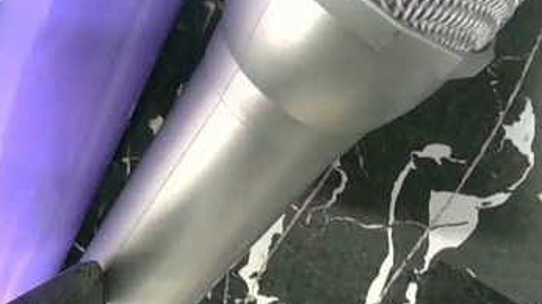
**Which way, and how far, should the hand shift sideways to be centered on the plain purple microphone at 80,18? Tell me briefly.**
Roughly 3.4 centimeters left.

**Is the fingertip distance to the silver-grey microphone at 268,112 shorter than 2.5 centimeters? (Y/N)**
N

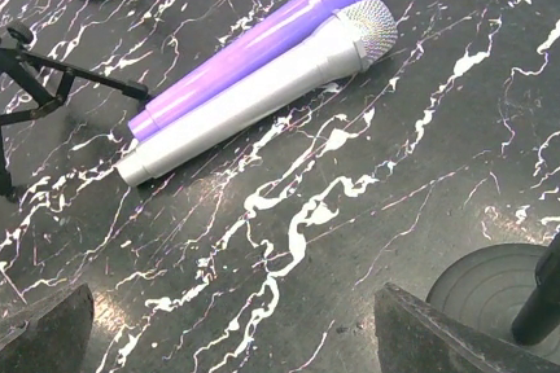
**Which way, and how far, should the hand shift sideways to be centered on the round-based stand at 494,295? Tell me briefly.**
Roughly 14.9 centimeters right.

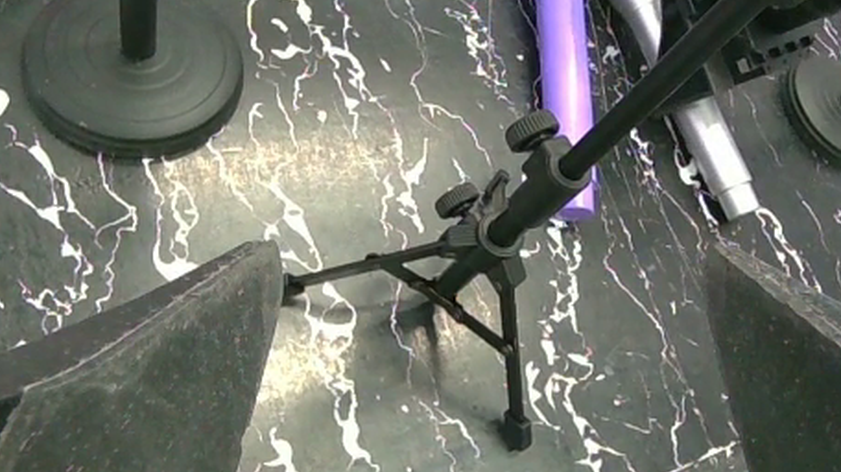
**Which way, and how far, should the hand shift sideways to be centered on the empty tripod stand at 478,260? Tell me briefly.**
Roughly 0.9 centimeters left.

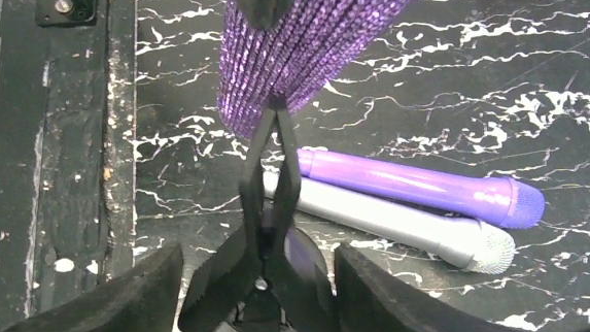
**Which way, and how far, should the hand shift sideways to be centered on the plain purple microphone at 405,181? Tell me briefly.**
Roughly 13.6 centimeters right.

